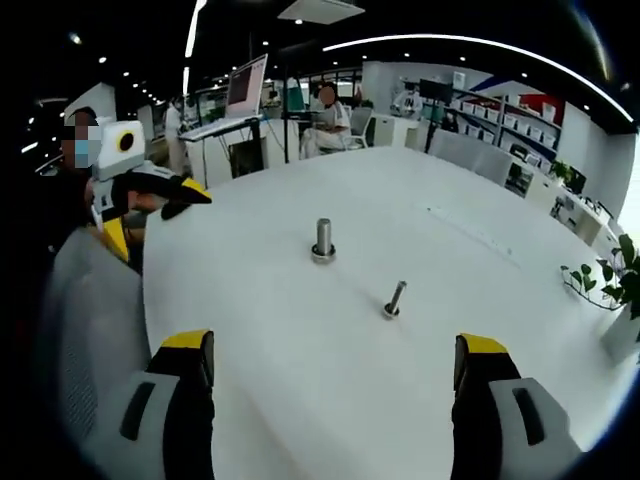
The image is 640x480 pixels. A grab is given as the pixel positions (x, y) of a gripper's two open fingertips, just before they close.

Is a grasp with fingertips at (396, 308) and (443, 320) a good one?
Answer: No

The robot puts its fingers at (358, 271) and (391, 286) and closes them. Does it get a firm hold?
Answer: No

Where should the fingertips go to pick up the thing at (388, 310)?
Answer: [[378, 292], [413, 309]]

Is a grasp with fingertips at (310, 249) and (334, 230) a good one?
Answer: Yes

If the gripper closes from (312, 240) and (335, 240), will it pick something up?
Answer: Yes

